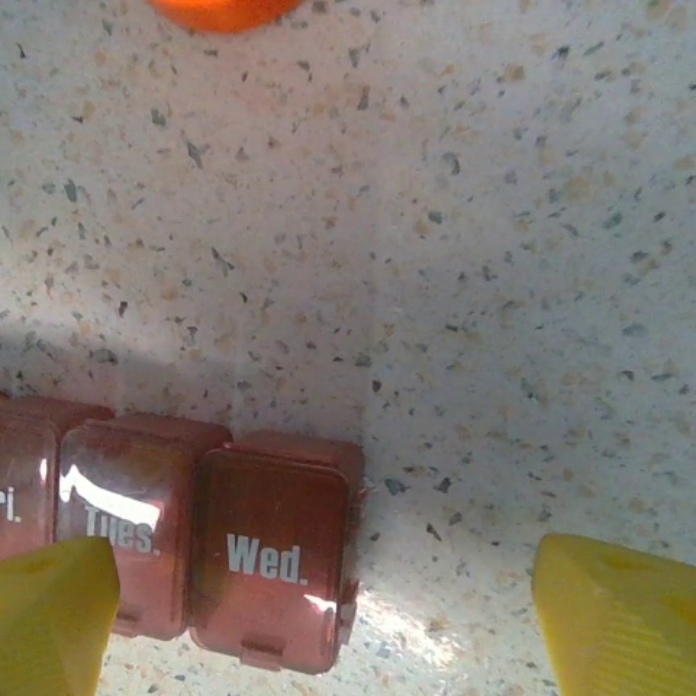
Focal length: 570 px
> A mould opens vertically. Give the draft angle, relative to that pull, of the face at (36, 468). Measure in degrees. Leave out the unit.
86
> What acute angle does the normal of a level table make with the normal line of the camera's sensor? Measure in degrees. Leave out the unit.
11
